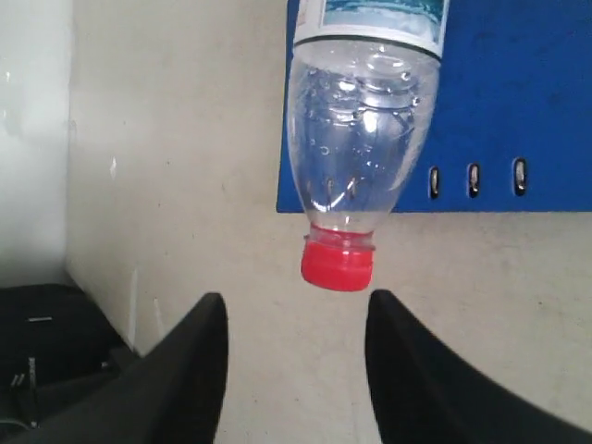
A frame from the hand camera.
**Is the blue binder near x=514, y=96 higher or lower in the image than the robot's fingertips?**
Higher.

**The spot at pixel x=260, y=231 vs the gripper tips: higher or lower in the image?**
Higher.

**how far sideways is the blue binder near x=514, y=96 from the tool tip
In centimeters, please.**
9.1 cm right.

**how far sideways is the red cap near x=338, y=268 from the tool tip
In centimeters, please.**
1.8 cm right.

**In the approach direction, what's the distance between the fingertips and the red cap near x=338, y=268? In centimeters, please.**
5.7 cm.

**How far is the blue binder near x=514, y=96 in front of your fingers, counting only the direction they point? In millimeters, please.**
88 mm.

